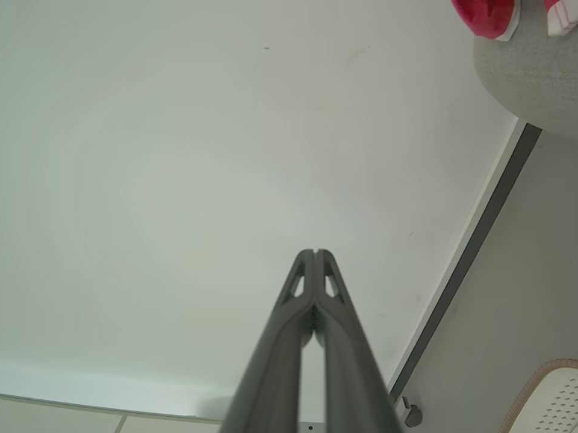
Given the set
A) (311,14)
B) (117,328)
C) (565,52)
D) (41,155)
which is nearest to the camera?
(565,52)

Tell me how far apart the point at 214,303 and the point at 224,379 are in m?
0.34

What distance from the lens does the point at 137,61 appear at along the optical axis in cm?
57.3

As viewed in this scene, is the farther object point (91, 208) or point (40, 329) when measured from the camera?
point (40, 329)

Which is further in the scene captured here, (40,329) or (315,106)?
(40,329)

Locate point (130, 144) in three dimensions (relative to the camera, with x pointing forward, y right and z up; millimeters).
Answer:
(642, -322, 146)

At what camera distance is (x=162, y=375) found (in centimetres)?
97.9

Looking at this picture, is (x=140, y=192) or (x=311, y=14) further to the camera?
(x=140, y=192)

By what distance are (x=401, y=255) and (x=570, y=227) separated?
1.149 feet

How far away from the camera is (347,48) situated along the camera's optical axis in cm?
54.0

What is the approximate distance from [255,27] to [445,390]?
0.97 meters

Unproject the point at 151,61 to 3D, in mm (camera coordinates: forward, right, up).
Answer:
(571, -248, 280)

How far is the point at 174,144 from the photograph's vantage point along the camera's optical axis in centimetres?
63.7

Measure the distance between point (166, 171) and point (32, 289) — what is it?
1.834 feet

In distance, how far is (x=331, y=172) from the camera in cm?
64.5

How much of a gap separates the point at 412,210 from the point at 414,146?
0.490 ft

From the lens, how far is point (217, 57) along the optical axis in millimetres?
562

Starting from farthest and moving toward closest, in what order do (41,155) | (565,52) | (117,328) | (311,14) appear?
1. (117,328)
2. (41,155)
3. (311,14)
4. (565,52)

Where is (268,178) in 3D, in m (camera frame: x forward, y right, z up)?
(0.659, -0.045, 0.083)

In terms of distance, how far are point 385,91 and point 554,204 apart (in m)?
0.40

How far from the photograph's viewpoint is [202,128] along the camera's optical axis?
62.1 centimetres

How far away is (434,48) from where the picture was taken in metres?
0.53

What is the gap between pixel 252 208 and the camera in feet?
2.27
